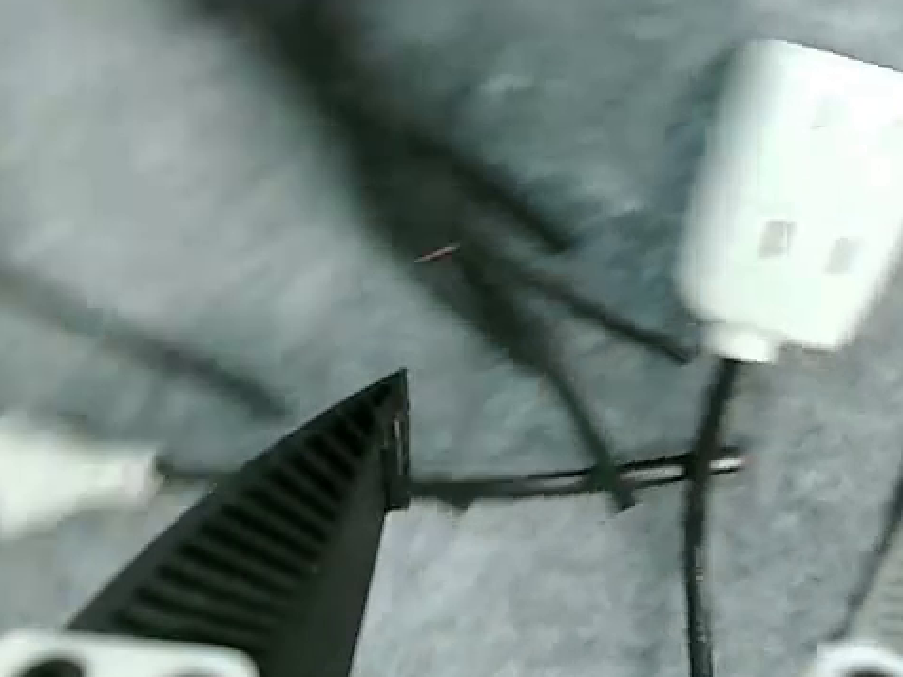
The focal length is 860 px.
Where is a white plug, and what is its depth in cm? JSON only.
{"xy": [829, 145], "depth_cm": 14.1}
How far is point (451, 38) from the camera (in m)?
0.16
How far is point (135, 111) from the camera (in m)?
0.17
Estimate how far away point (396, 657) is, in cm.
20.8
